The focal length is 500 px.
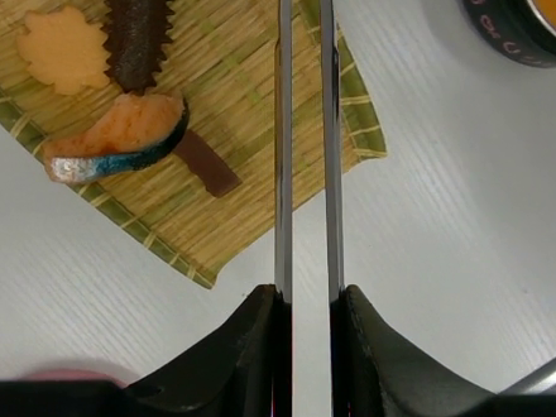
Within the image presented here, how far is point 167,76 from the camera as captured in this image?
27.2 cm

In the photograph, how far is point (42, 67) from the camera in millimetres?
251

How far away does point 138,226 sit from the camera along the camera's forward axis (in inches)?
10.34

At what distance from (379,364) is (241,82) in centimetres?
21.2

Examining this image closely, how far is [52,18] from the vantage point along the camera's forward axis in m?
0.250

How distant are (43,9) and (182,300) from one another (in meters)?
0.173

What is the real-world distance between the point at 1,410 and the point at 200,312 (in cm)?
27.9

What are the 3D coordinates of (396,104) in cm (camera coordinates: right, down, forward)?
(7.0, -6.1, 29.2)

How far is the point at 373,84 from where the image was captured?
0.289 metres

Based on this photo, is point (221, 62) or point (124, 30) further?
point (221, 62)

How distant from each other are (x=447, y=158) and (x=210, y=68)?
150 millimetres

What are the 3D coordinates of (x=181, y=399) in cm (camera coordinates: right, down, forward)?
(-1.3, 2.6, 6.7)

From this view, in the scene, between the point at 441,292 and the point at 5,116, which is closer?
the point at 5,116

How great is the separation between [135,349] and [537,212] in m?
0.271

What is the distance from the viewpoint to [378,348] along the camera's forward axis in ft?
0.305

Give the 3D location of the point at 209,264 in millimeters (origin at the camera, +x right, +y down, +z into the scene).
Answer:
(-38, 31, 274)

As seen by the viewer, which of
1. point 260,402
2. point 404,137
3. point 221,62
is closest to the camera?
point 260,402

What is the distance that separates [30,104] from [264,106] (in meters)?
0.117

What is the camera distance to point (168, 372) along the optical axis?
84 millimetres

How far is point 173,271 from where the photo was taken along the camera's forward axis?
0.301 meters

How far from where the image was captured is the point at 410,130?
0.968 ft

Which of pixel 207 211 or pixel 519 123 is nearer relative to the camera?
pixel 207 211

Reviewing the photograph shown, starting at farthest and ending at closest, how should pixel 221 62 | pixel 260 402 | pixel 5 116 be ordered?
pixel 221 62 > pixel 5 116 > pixel 260 402
